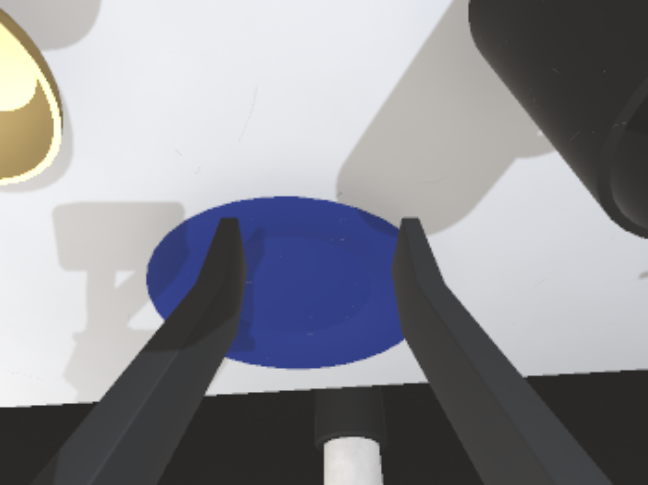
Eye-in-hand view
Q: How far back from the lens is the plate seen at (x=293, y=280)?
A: About 301 mm
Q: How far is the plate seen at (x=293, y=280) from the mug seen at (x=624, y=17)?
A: About 246 mm
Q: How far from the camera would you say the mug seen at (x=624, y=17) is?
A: About 86 mm
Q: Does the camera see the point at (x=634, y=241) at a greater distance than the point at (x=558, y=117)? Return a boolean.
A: True
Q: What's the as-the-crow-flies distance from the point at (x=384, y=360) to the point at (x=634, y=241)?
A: About 228 mm
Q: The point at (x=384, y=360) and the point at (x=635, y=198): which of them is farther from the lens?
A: The point at (x=384, y=360)
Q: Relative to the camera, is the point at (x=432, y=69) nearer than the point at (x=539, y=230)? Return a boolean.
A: True
